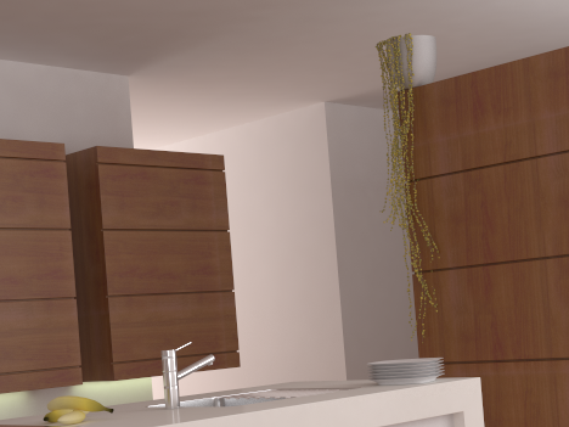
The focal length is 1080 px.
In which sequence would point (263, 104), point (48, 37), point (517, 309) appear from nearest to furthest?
1. point (517, 309)
2. point (48, 37)
3. point (263, 104)

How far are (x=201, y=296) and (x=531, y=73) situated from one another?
226 centimetres

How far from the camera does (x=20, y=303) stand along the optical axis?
16.4 ft

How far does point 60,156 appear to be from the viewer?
5.30 metres

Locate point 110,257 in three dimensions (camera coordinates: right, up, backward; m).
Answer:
(-0.89, -0.22, -5.45)

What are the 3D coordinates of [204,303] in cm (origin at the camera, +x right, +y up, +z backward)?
(-44, -49, -589)

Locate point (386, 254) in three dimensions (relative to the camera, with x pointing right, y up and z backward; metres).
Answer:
(0.71, -0.30, -7.72)

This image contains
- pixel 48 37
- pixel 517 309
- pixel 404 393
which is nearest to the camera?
pixel 404 393

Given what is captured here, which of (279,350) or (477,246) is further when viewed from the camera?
(279,350)

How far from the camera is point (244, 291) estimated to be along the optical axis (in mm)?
7912

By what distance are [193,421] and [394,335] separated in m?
5.18

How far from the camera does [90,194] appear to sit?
5.51 m

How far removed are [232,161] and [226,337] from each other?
231cm

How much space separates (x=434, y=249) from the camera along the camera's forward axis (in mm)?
4716

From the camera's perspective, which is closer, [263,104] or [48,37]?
[48,37]

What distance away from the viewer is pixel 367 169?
7.69 meters

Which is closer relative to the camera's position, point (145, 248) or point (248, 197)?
point (145, 248)

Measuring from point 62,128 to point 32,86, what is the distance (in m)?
0.27

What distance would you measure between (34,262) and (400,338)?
3.38 metres

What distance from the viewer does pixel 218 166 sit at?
6.10 m

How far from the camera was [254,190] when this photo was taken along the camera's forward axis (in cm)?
786

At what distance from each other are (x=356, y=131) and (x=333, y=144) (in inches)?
10.9

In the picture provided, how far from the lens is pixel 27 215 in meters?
5.12
